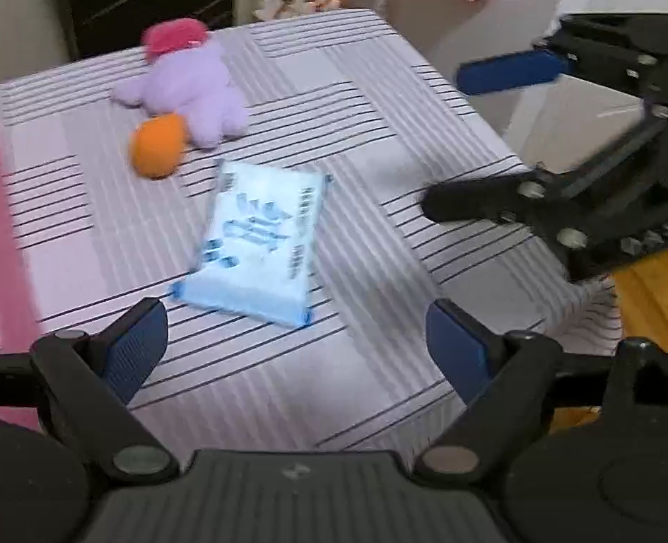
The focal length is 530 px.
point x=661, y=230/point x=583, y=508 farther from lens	point x=661, y=230
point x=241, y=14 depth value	124.1 cm
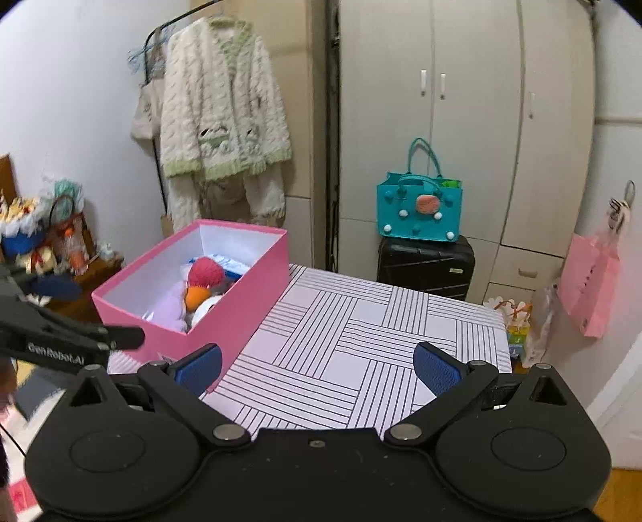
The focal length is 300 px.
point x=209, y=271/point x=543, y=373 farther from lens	point x=209, y=271
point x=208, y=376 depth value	11.5 cm
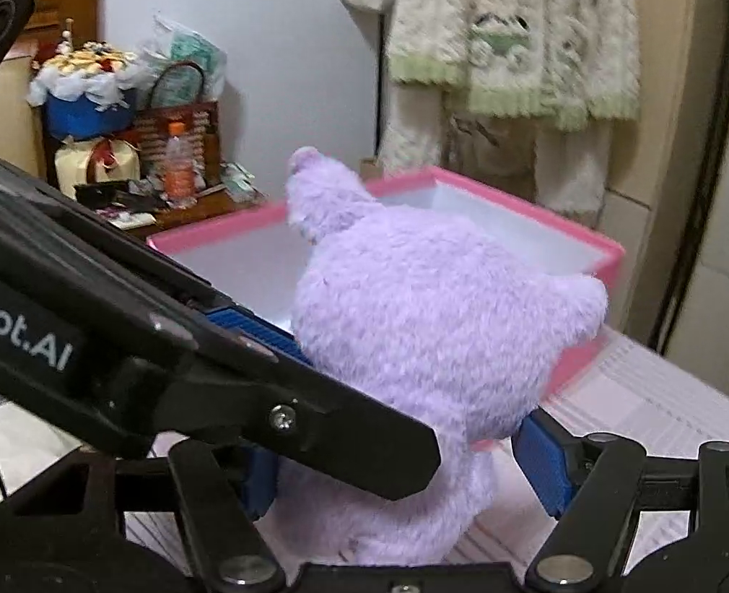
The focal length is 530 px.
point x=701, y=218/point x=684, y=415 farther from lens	point x=701, y=218
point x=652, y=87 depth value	102.9 cm
